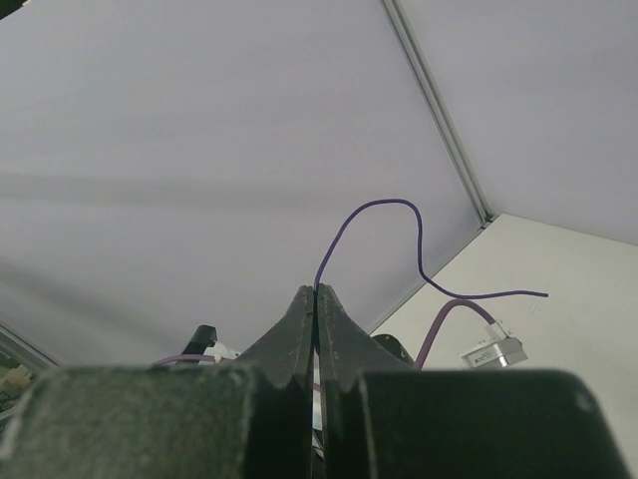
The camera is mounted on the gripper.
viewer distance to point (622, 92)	592 millimetres
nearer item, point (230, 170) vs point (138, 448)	point (138, 448)
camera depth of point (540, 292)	808 millimetres
